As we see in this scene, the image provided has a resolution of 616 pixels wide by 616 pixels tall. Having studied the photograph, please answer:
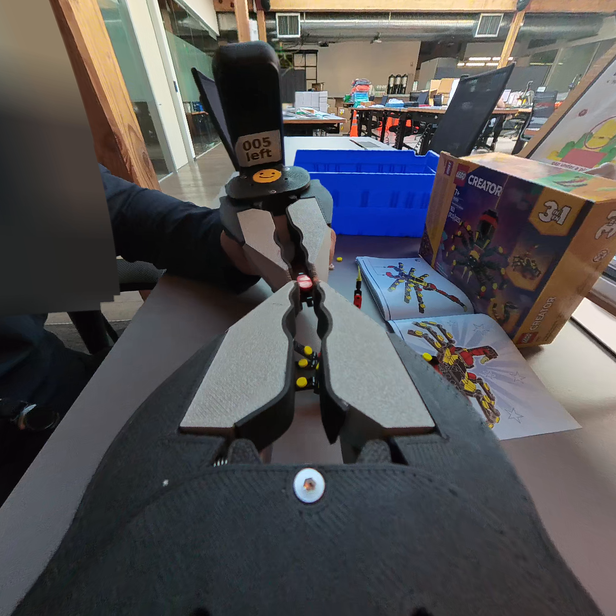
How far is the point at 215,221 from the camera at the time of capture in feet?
1.045

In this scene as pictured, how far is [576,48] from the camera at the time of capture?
15.455 feet

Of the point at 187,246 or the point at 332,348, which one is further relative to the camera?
the point at 187,246

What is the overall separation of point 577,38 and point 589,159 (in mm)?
8111

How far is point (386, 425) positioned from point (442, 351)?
210 mm

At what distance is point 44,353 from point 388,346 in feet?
1.223

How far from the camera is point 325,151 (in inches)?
21.62

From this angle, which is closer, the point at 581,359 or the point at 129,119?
the point at 581,359

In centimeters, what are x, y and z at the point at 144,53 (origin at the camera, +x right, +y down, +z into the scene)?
(-224.6, -349.8, 355.1)

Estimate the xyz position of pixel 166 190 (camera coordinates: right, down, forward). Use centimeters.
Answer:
(-190.6, -157.4, 347.0)

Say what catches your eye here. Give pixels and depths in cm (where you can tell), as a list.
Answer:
- blue bin (366, 193): 40.5 cm
- yellow stud (339, 259)
- open instruction booklet (450, 353): 24.3 cm

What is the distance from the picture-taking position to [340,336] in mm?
94

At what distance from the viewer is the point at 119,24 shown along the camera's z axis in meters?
3.206

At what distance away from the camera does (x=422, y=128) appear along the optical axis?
4.332m

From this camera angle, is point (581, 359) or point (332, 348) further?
point (581, 359)

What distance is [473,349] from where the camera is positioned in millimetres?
244

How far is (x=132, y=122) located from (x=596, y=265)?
125.5 cm

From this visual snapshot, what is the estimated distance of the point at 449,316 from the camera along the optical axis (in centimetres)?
27.7
